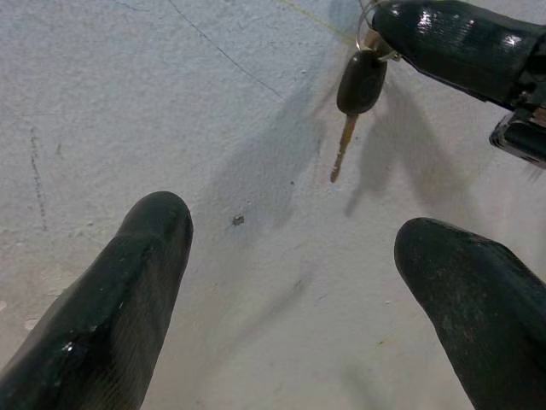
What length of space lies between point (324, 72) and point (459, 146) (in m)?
0.128

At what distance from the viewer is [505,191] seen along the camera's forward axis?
0.299 m

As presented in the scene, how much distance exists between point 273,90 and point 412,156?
0.117 m

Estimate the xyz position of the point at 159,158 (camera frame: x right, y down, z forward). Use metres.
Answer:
(-0.063, -0.026, 0.189)

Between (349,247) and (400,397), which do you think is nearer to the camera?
(349,247)

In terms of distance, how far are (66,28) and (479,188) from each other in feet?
0.986

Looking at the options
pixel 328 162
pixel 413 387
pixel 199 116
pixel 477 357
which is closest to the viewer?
pixel 477 357

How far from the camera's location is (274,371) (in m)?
0.314

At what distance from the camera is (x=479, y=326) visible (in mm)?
70

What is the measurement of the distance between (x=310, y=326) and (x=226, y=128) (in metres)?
0.191

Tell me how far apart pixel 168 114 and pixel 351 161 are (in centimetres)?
12.0

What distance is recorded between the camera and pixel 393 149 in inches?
9.40

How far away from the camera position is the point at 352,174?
0.238 m

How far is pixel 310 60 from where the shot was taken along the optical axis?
194 millimetres

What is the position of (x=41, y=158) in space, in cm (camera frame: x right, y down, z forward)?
(-11.4, -2.3, 16.9)

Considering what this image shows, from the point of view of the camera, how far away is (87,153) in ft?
0.574

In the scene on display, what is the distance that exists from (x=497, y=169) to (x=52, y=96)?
0.313 meters

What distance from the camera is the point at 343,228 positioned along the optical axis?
25.9 cm

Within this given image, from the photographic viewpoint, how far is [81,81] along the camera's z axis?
16.0 centimetres

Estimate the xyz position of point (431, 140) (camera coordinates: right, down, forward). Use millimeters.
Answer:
(112, -46, 246)

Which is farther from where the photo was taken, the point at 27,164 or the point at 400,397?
the point at 400,397

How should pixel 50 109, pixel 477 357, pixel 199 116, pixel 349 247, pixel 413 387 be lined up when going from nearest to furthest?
pixel 477 357
pixel 50 109
pixel 199 116
pixel 349 247
pixel 413 387

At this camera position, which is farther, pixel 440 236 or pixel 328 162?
pixel 328 162
